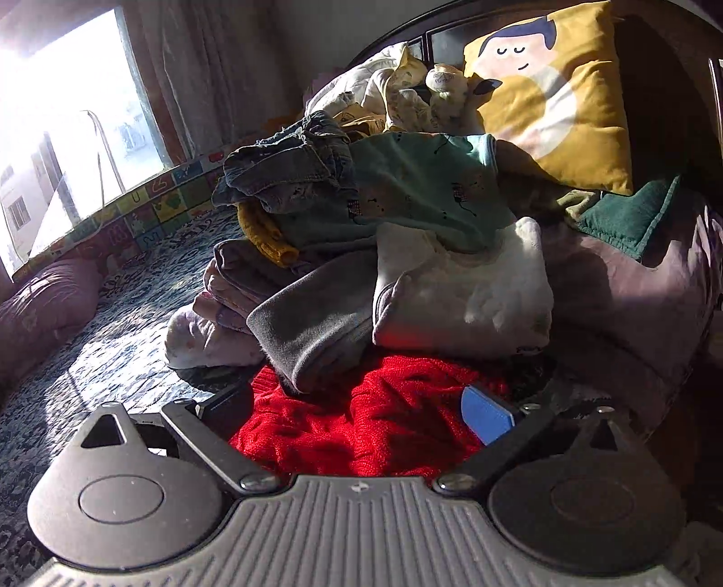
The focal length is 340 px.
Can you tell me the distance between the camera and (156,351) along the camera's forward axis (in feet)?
2.149

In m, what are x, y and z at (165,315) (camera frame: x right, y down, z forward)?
(-0.538, 0.029, 0.835)

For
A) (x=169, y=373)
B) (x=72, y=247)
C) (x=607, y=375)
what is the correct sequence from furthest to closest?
(x=72, y=247) > (x=169, y=373) > (x=607, y=375)

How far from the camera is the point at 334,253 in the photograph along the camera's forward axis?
449 mm

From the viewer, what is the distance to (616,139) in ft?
1.004

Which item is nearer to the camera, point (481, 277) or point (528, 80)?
point (481, 277)

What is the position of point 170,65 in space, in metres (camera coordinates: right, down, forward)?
(-0.990, -1.268, 1.228)

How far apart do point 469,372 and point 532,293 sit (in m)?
0.100

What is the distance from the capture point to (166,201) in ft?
5.078

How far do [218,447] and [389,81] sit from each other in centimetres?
65.9

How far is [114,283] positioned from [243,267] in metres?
1.540

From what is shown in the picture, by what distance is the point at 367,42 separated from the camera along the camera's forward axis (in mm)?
984

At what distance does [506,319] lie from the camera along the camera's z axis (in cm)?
29.9

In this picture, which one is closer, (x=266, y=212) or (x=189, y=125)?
(x=266, y=212)

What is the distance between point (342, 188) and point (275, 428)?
332 mm

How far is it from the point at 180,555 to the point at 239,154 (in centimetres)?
56.4

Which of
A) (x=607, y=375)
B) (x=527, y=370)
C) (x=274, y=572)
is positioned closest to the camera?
(x=274, y=572)

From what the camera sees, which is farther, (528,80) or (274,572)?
(528,80)

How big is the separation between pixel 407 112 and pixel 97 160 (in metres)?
1.721

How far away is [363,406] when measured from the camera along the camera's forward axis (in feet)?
0.955

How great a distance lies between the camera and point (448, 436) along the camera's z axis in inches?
10.28

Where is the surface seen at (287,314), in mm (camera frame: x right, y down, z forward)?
(-81, 11, 384)

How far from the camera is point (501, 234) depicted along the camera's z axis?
0.383 meters
